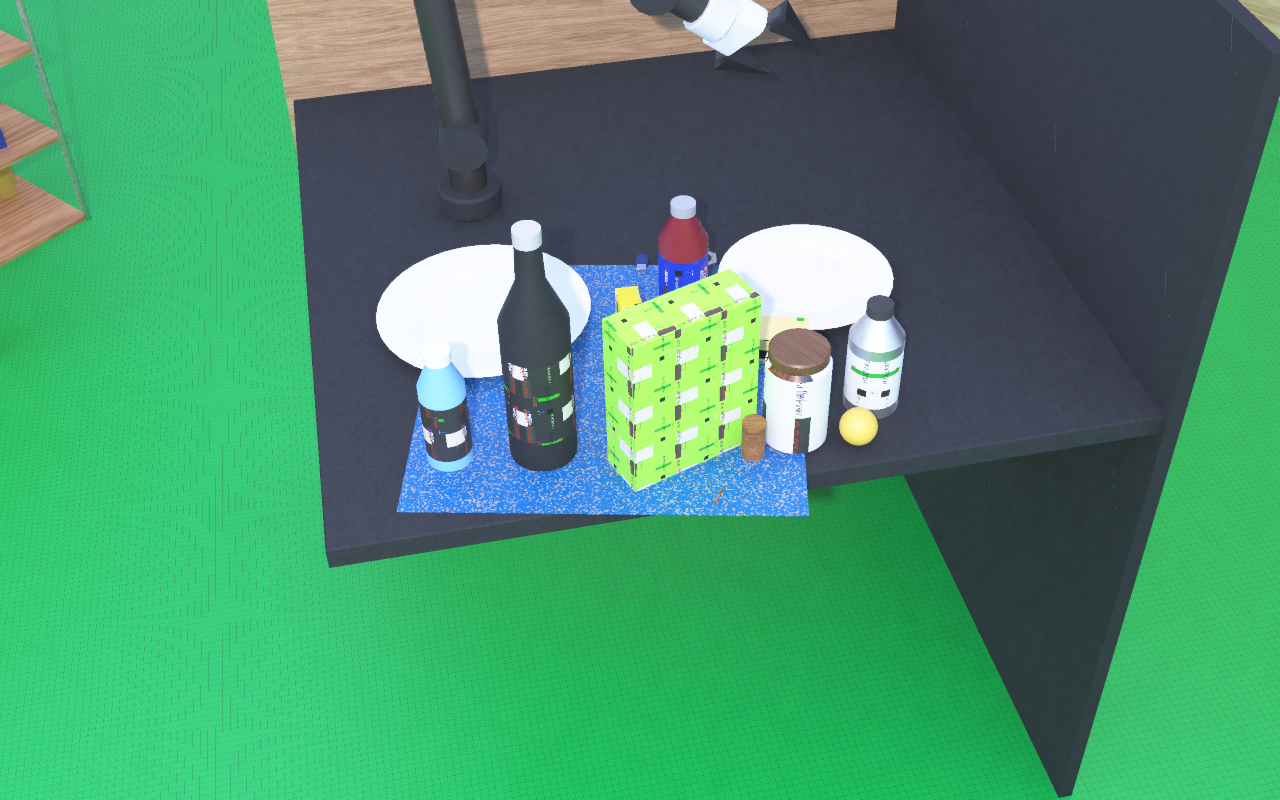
1. Please give distance of pixel (810,253) from the jar located at (797,390). Answer in a sentence.
The actual distance between pixel (810,253) and the jar located at (797,390) is close to 0.39 m.
2. Please tell me the depth of the jar located at (797,390) as seen from the camera. Answer in a sentence.
The distance between the lens and the jar located at (797,390) is 1.63 m.
3. Who's closer to the camera, pixel (641,52) or the bottle located at (682,247)? Answer in a sentence.
Between pixel (641,52) and the bottle located at (682,247), the lens is nearest to the bottle located at (682,247).
4. When you look at this picture and think about how far things are from the camera, which would you say is nearer, pixel (972,21) or the cylinder located at (753,437)? Answer in a sentence.
In the depth comparison of pixel (972,21) and the cylinder located at (753,437), the closer one is the cylinder located at (753,437).
5. Between pixel (110,368) and pixel (539,387), what's closest to the camera? Answer in a sentence.
In the comparison between pixel (110,368) and pixel (539,387), the closer to the camera is pixel (539,387).
6. Report the depth value at pixel (568,481). Answer in a sentence.
In camera coordinates, pixel (568,481) has a depth of 1.67 m.
7. Less than 5 m between the lens and pixel (433,21)? Reply YES or NO.
YES
